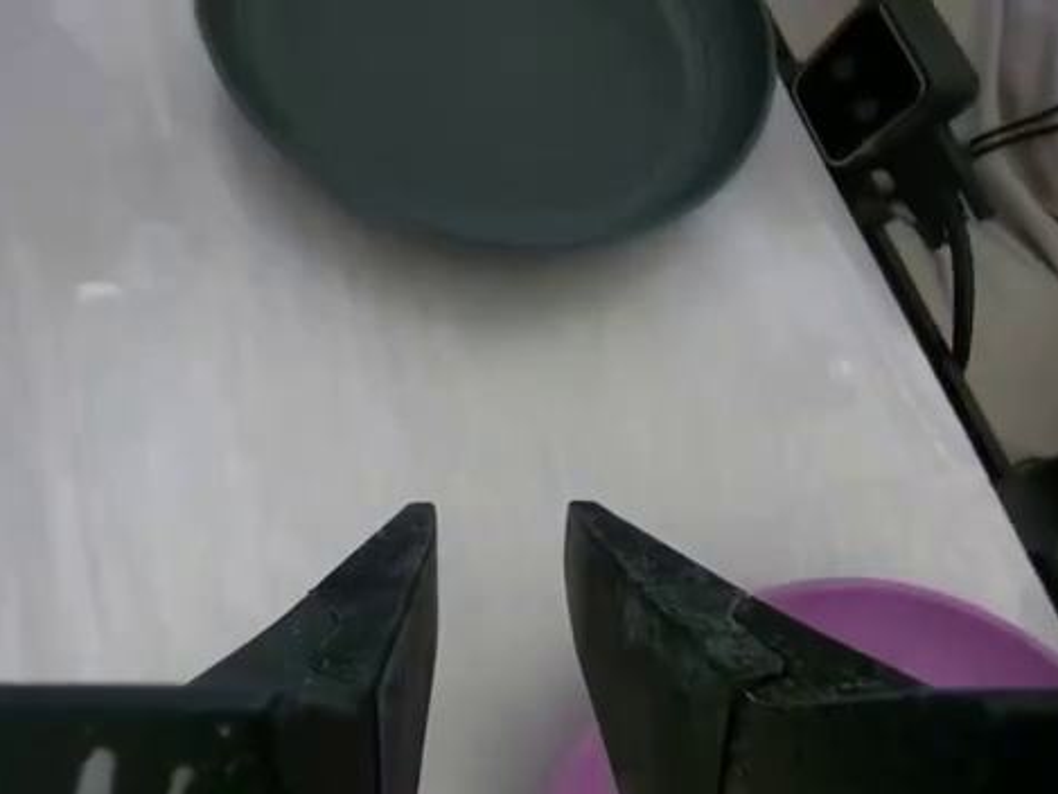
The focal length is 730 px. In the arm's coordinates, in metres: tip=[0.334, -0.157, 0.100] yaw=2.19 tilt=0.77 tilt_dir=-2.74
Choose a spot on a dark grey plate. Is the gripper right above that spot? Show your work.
Dark grey plate: at (506, 122)
Going straight down, the gripper lands at: (393, 626)
Offset right in the image ~ 0.033 m
Offset up in the image ~ 0.168 m
Image right, in the arm's axes = (cos(yaw), sin(yaw)) = (cos(2.19), sin(2.19)) = (-0.580, 0.814)
Image up, in the arm's axes = (-sin(yaw), cos(yaw)) = (-0.814, -0.580)
Move = offset right * image right + offset up * image up = 0.033 * (-0.580, 0.814) + 0.168 * (-0.814, -0.580) = (-0.156, -0.071) m
New position = tip + move = (0.334, -0.157) + (-0.156, -0.071) = (0.178, -0.228) m
Distance to move = sqrt((-0.156)**2 + (-0.071)**2) = 0.171 m
Lined up (within 0.02 m)? 0.171 >= 0.02, so no
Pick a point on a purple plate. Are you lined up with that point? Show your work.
Purple plate: at (907, 623)
Going straight down, the gripper lands at: (393, 626)
Offset right in the image ~ 0.153 m
Offset up in the image ~ 0.001 m
Image right, in the arm's axes = (cos(yaw), sin(yaw)) = (cos(2.19), sin(2.19)) = (-0.580, 0.814)
Image up, in the arm's axes = (-sin(yaw), cos(yaw)) = (-0.814, -0.580)
Move = offset right * image right + offset up * image up = 0.153 * (-0.580, 0.814) + 0.001 * (-0.814, -0.580) = (-0.090, 0.124) m
New position = tip + move = (0.334, -0.157) + (-0.090, 0.124) = (0.244, -0.033) m
Distance to move = sqrt((-0.090)**2 + 0.124**2) = 0.153 m
Lined up (within 0.02 m)? 0.153 >= 0.02, so no
